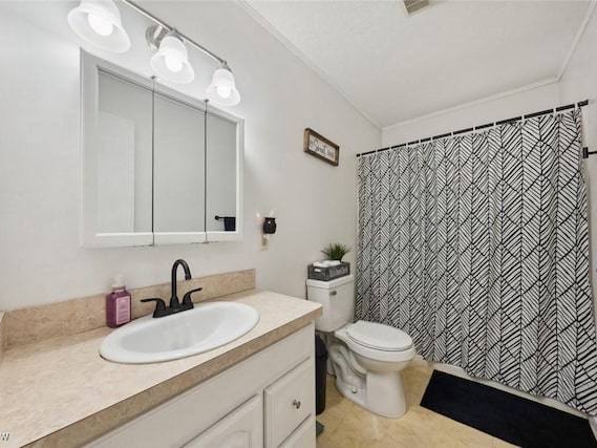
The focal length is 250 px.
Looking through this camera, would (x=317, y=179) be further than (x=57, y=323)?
Yes

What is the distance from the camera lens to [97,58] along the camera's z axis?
2.59 feet

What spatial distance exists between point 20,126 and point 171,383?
85 centimetres

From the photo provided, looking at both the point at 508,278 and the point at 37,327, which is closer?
the point at 37,327

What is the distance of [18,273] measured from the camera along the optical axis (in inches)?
26.7

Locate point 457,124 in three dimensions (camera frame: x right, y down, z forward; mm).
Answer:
(1587, -1001, 2568)

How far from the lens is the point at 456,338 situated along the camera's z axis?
6.33 ft

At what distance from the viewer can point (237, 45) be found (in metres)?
1.32

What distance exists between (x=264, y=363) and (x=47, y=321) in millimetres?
686

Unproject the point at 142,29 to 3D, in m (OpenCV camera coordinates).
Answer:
(-0.62, -0.77, 0.94)

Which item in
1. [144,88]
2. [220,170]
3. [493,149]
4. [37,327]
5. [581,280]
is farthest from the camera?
[493,149]

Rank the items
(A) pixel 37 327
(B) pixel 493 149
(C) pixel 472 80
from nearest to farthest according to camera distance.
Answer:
(A) pixel 37 327, (B) pixel 493 149, (C) pixel 472 80

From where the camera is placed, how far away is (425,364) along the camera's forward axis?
210 cm

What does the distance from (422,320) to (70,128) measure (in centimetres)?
243

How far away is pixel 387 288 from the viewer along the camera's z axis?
220 cm

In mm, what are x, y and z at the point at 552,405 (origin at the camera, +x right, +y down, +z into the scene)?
(1593, 1147, 1646)

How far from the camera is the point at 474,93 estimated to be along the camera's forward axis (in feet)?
7.64

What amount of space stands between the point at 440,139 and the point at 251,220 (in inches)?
65.9

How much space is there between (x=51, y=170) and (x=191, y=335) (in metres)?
0.73

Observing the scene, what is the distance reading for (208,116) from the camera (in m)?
1.14

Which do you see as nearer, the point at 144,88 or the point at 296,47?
the point at 144,88

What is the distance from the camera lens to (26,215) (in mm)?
692

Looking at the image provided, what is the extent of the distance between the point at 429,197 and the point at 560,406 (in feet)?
5.01
